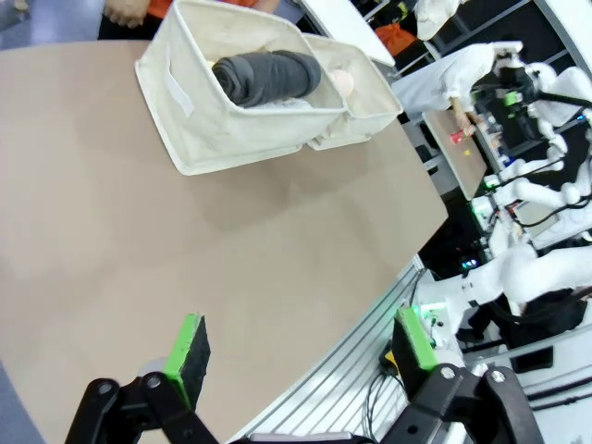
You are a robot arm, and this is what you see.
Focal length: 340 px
how about pixel <514, 388>, is it farther than 20 cm from the camera
a: No
b: Yes
-> a
what is distance between pixel <31, 287> and pixel <329, 375>
a: 58.5 cm
b: 97.1 cm
-> a
Need the closer of pixel <329, 375> and pixel <129, 56> to the camera.
a: pixel <329, 375>
b: pixel <129, 56>
-> b
Estimate the camera's range to pixel <354, 347>.
a: 74.7 cm
b: 38.5 cm
c: 19.8 cm
d: 10.2 cm
-> a
Who's farther from the camera here, pixel <463, 334> or pixel <452, 235>?
a: pixel <452, 235>
b: pixel <463, 334>
-> b
What's the depth to pixel <31, 287>?
a: 47.1 cm
b: 26.1 cm
c: 14.4 cm
d: 8.0 cm
-> b
I'm wondering how far pixel <463, 334> is from pixel <514, 388>.
a: 75.2 cm
b: 38.6 cm
c: 146.5 cm
d: 285.4 cm
-> d
In the actual world, pixel <452, 235> is how far from pixel <354, 347>?
a: 167.2 cm
b: 76.6 cm
-> a
